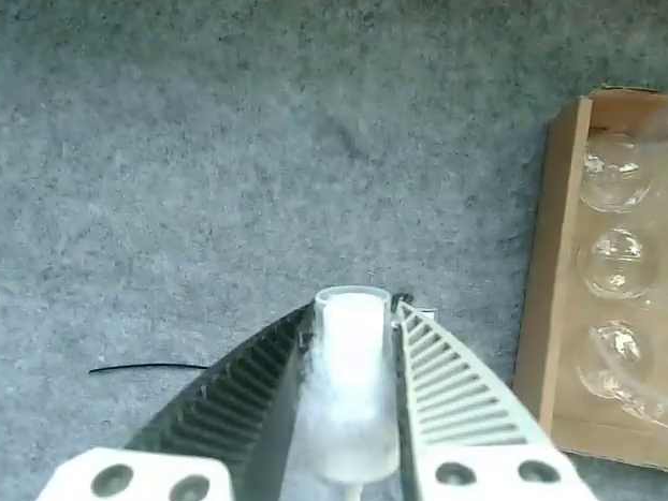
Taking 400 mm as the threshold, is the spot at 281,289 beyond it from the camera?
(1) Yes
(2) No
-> (2)
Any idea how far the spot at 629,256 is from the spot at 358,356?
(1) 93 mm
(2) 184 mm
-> (2)
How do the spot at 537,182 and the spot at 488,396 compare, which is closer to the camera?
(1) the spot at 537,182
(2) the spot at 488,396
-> (2)
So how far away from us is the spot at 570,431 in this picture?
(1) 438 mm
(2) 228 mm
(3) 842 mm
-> (2)
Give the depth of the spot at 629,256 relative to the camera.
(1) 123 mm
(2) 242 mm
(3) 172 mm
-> (2)
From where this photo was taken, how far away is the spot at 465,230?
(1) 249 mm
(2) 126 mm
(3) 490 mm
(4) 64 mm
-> (1)
